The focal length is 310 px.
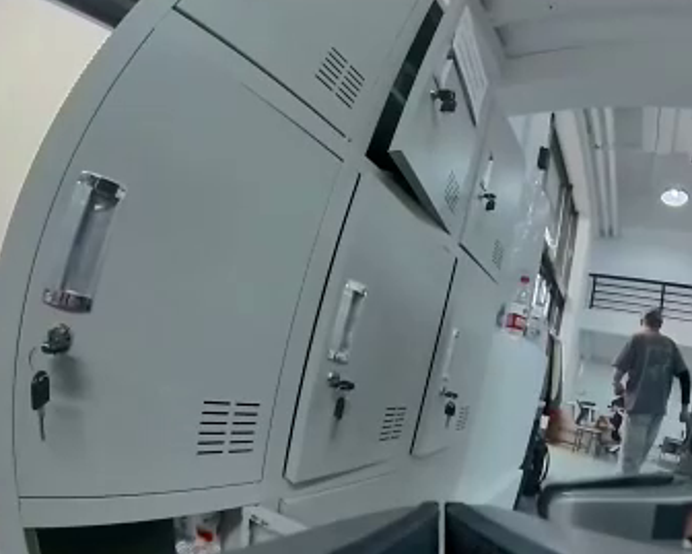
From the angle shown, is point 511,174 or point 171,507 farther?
point 511,174

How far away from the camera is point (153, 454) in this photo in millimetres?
264

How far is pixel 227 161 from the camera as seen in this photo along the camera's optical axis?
0.323 meters

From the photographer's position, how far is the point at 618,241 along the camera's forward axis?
4.100 meters

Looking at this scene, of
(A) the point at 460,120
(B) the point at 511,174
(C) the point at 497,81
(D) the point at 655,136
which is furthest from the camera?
(D) the point at 655,136

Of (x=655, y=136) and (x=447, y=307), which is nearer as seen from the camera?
(x=447, y=307)

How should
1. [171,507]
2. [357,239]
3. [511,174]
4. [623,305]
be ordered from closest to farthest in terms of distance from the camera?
[171,507] < [357,239] < [511,174] < [623,305]

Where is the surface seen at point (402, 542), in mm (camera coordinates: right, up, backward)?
(12, -76, -68)

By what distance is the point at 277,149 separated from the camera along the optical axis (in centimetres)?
35.8

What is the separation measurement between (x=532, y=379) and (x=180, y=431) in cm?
108.3

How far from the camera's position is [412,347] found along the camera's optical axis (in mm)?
530

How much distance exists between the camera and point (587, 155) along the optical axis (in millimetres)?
3597

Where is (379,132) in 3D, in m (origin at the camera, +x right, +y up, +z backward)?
(0.044, 0.223, -0.476)

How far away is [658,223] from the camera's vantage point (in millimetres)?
3731

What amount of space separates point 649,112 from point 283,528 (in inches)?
214.04

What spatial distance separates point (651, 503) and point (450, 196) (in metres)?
0.572

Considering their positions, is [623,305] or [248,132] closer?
[248,132]

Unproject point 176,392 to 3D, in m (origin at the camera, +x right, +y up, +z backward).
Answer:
(-0.170, -0.103, -0.287)

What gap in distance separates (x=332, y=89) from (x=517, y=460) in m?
1.292

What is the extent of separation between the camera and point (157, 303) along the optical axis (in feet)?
0.924

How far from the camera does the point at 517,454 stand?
0.925 m

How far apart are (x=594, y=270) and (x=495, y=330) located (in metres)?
5.015

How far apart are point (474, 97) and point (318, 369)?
24.85 inches
